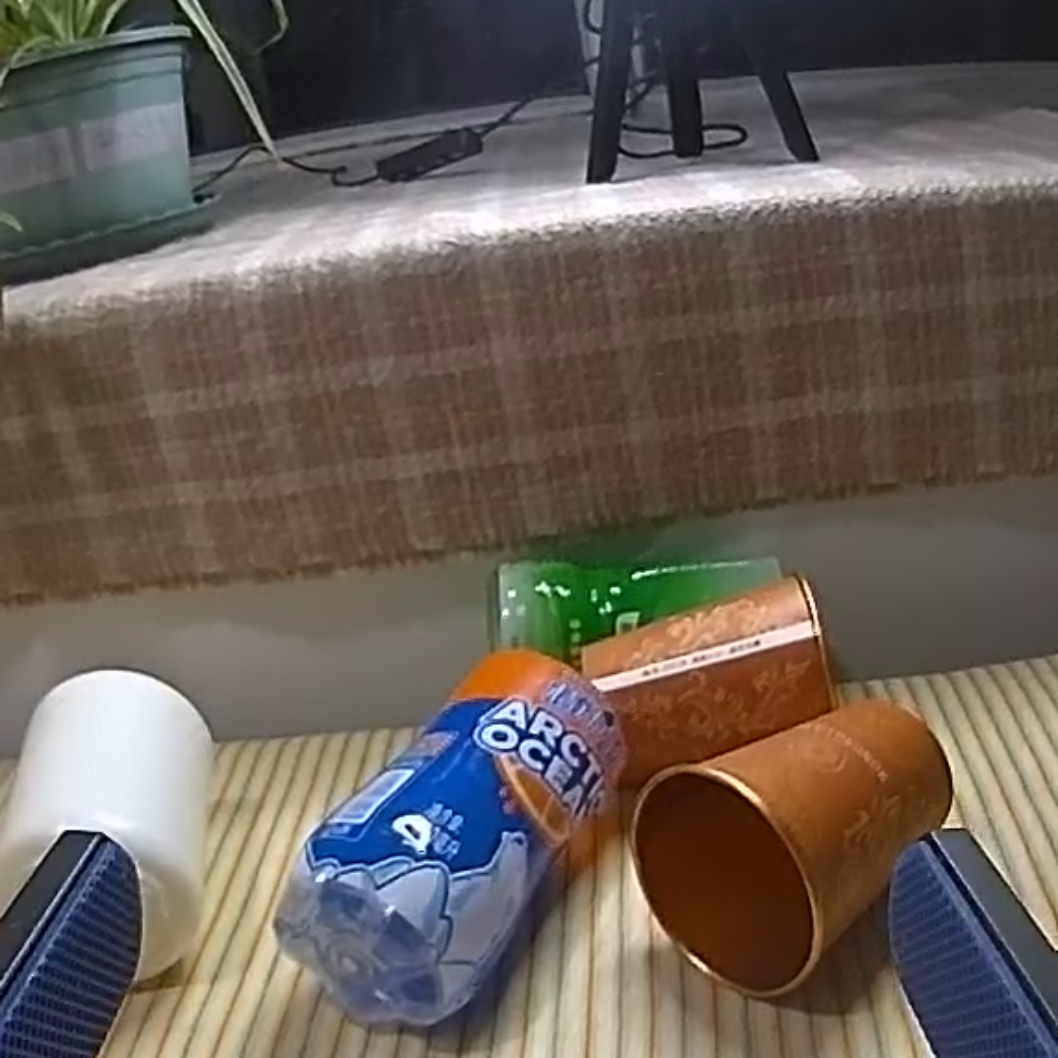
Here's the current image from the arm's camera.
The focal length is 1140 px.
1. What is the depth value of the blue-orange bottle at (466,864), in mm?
304 mm.
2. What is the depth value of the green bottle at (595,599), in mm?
444 mm.
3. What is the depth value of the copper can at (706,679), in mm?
380 mm.
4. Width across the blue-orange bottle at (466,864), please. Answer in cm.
6.1 cm.
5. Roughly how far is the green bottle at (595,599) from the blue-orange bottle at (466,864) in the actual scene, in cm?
16.1 cm.
